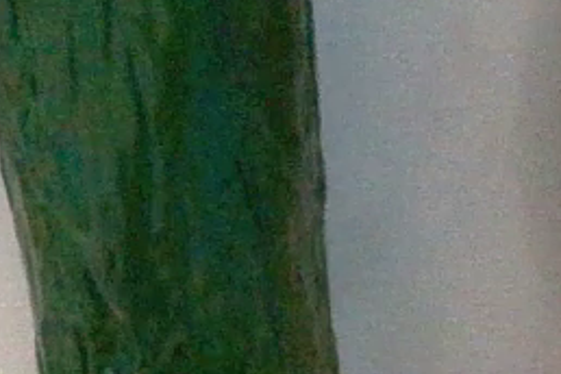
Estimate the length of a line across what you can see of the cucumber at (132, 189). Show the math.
Physical span ≈ 2.3 cm
Endpoints: (13, 208), (320, 160)
Span in the image = √((320 - 13)² + (208 - 160)²) = 311 px
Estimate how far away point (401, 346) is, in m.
0.10
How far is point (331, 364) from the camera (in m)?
0.07
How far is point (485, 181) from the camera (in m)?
0.10
